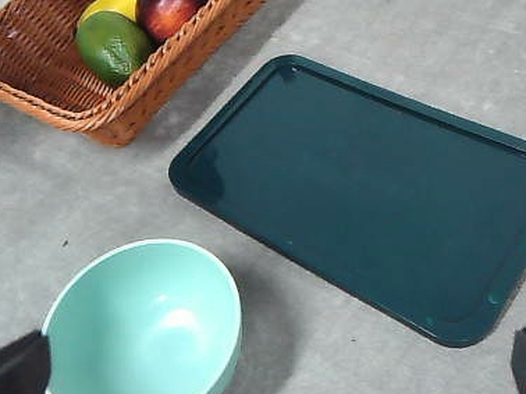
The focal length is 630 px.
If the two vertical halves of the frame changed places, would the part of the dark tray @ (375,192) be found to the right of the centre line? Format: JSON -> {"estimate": "no"}
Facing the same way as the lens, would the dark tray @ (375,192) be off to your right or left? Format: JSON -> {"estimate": "right"}
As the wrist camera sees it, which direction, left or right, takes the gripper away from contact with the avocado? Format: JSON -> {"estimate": "right"}
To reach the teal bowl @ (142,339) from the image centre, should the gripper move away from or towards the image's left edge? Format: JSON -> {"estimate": "towards"}
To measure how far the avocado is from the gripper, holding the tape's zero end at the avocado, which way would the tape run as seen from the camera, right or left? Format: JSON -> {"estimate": "right"}
